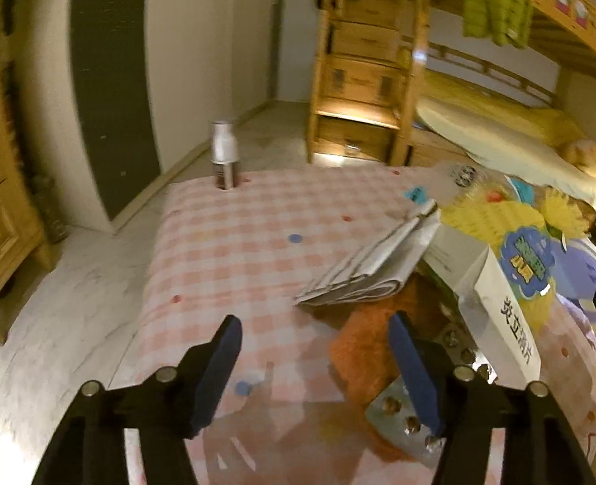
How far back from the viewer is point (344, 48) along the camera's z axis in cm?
154.7

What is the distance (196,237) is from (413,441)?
0.880 feet

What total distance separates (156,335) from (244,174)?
0.865 ft

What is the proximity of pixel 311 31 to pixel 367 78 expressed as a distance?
4.143 ft

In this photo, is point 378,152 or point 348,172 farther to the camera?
point 378,152

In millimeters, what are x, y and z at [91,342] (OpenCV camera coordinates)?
(-589, 272, 589)

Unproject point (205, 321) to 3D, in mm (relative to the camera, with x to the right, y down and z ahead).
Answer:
(-74, 62, 208)

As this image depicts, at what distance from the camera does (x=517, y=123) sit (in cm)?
163.2

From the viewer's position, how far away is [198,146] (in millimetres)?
1418

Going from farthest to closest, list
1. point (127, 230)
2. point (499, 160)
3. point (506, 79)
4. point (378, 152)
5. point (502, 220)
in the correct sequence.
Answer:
1. point (506, 79)
2. point (378, 152)
3. point (499, 160)
4. point (127, 230)
5. point (502, 220)

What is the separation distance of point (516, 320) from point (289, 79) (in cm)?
281.8

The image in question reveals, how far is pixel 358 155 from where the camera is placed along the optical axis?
1.461 meters

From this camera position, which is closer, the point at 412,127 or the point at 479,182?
the point at 479,182

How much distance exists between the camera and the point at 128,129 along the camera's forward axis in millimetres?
859

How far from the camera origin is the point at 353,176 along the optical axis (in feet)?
1.335

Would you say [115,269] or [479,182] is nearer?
[479,182]

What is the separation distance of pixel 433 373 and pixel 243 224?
0.863 feet

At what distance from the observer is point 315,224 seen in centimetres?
30.9

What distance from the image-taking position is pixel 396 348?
0.100 metres

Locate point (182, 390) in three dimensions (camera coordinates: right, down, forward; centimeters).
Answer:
(-3.4, 4.2, 6.7)

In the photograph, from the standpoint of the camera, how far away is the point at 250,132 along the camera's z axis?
177.6 cm

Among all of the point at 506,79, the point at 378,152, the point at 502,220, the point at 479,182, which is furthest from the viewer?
the point at 506,79

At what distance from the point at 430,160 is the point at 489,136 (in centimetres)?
34.8
